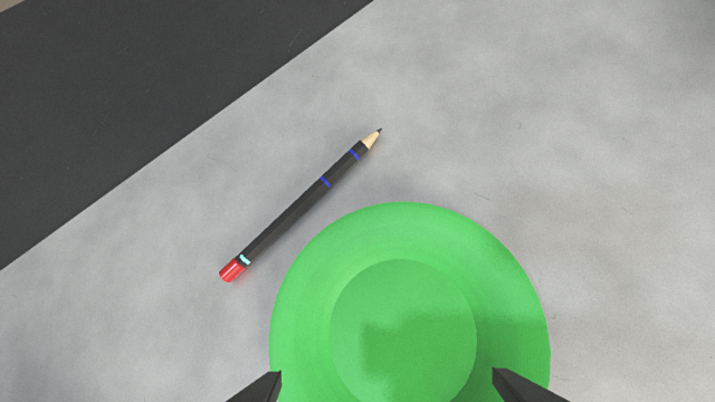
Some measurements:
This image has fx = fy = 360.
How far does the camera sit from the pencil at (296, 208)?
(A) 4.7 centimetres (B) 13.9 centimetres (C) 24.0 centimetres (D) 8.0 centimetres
(C)
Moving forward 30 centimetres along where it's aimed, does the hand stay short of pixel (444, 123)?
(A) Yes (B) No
(B)
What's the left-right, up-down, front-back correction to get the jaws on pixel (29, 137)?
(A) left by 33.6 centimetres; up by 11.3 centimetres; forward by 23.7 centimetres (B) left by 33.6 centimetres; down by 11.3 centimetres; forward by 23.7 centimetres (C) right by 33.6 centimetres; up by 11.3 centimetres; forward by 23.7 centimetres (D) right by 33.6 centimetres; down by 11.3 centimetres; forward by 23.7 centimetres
(A)
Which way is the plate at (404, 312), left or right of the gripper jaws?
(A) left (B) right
(B)
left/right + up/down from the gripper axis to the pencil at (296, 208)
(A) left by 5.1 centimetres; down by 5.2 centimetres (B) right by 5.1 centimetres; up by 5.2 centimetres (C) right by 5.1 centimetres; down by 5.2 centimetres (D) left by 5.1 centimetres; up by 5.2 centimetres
(D)
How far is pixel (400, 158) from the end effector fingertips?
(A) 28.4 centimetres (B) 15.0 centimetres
(B)
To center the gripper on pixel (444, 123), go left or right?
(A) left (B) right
(B)
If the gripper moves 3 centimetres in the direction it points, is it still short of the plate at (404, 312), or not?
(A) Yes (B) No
(A)
